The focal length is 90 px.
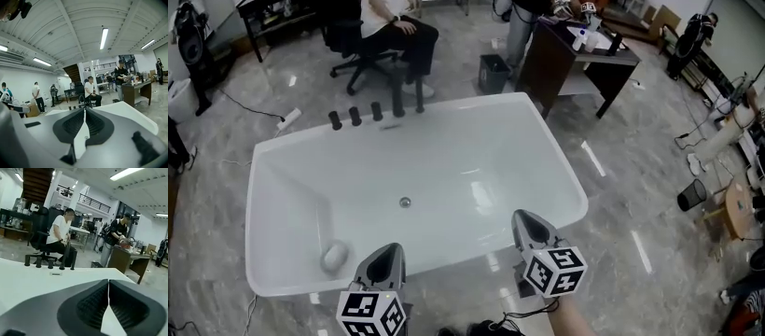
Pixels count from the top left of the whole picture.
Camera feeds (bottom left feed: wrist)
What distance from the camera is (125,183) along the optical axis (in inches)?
93.52

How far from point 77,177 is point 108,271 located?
11.235ft

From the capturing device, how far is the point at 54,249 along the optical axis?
170.4 cm

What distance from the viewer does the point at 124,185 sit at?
2542 mm

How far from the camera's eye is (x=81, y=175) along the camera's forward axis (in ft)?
8.593

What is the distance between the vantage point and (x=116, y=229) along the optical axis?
5.987ft

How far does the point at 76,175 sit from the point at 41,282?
3567 mm

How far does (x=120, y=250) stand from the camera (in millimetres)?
1612

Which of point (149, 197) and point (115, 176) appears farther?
point (149, 197)

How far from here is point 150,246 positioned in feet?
14.383

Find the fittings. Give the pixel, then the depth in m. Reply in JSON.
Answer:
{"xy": [49, 260], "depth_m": 0.825}

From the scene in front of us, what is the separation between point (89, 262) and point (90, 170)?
3.152 metres

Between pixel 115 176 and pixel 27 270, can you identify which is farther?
pixel 115 176

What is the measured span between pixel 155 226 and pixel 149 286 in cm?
408.7

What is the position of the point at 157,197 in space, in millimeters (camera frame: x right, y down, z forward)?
(2766, -2075, 2249)

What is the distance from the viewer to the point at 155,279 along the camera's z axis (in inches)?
93.65

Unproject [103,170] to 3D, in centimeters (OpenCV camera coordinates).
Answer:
(47.4, -261.9, 210.2)

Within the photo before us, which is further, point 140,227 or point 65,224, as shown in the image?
point 140,227
